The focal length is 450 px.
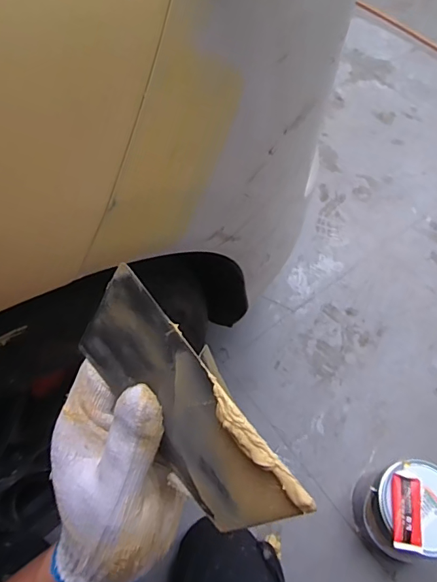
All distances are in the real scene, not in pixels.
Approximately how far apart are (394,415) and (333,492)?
0.23 metres

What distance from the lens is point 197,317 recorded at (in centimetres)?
63.5

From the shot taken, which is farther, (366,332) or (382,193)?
(382,193)

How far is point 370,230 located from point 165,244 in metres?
1.03

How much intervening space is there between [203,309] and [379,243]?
79.3 cm

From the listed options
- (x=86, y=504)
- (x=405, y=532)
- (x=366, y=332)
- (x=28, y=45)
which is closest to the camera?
(x=28, y=45)

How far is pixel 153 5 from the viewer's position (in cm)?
23.3

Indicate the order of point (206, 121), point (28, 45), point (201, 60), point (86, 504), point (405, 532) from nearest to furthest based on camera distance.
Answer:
point (28, 45) < point (86, 504) < point (201, 60) < point (206, 121) < point (405, 532)

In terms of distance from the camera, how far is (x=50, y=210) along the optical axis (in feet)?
0.87

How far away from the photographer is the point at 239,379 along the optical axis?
3.439 ft

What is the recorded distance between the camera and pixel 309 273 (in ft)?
3.95

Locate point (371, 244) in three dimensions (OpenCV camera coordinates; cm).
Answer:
(43.7, -13.4, 127.0)

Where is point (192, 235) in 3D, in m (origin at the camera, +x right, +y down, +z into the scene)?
(-0.025, -0.052, 0.412)

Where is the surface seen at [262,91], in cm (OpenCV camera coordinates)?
(3.6, -16.3, 35.4)

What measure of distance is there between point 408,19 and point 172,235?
2.12 metres

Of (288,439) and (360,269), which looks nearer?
(288,439)

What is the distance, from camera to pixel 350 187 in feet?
4.38

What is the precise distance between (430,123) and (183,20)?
5.025 feet

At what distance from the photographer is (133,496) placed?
240mm

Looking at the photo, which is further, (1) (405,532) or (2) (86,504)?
(1) (405,532)

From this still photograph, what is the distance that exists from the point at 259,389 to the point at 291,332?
0.17 meters

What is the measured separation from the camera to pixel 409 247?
125.2cm

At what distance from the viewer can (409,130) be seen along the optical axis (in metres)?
1.48
